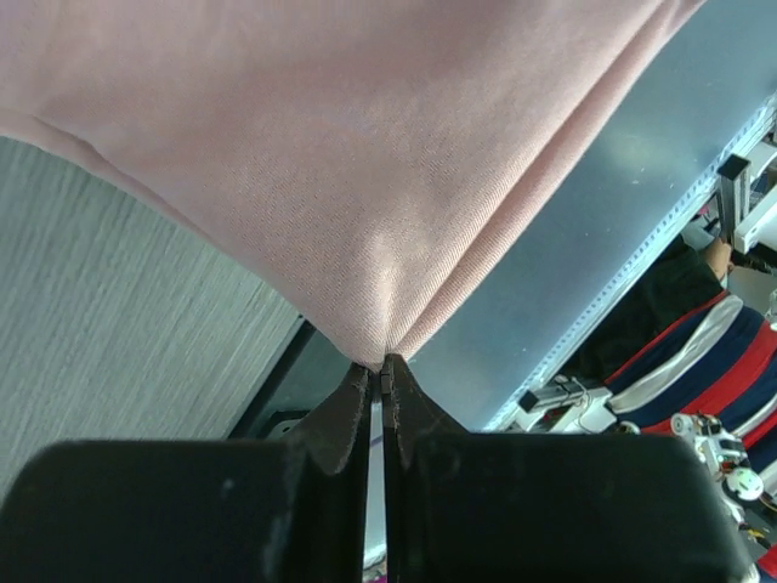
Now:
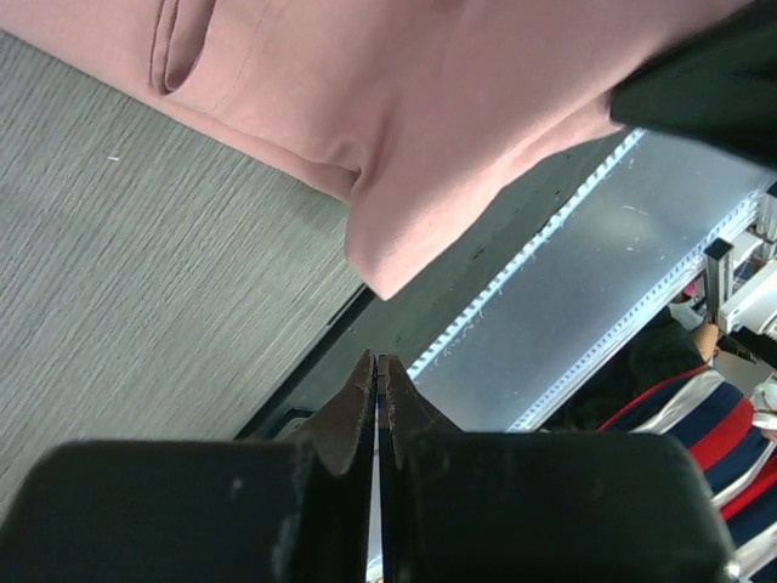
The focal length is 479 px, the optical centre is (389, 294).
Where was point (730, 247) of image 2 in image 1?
[746, 163]
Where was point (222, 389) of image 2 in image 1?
[188, 409]
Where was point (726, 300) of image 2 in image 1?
[742, 219]
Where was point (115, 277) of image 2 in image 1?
[8, 318]
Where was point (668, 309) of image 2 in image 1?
[680, 236]
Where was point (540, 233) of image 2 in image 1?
hidden
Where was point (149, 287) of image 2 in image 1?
[59, 321]
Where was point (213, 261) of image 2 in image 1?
[132, 278]
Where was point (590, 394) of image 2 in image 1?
[604, 333]
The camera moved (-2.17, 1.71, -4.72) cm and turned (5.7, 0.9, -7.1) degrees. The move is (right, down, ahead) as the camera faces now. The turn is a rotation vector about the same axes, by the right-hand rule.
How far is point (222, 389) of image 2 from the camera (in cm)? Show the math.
In image 1: (188, 409)
Lens distortion: small
With the camera's turn undone = (188, 409) rotated by (-5.7, -0.9, 7.1) degrees = (157, 434)
Parallax in x = 157 - 222 = -65 px
Pixels from centre = 157 - 389 = -232 px
Depth = (focal length * move right - pixels from centre * move ahead) / parallax = (479 * (-2.17) - (-232) * (-4.72)) / (-65) = (-1039.43 - 1095.04) / (-65) = -2134.47 / (-65) = 32.8 cm
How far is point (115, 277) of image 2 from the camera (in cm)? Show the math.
In image 1: (8, 318)
Lens distortion: small
With the camera's turn undone = (8, 318) rotated by (-5.7, -0.9, 7.1) degrees = (-9, 318)
Parallax in x = -9 - 115 = -124 px
Pixels from centre = -9 - 389 = -398 px
Depth = (focal length * move right - pixels from centre * move ahead) / parallax = (479 * (-2.17) - (-398) * (-4.72)) / (-124) = (-1039.43 - 1878.56) / (-124) = -2917.99 / (-124) = 23.5 cm
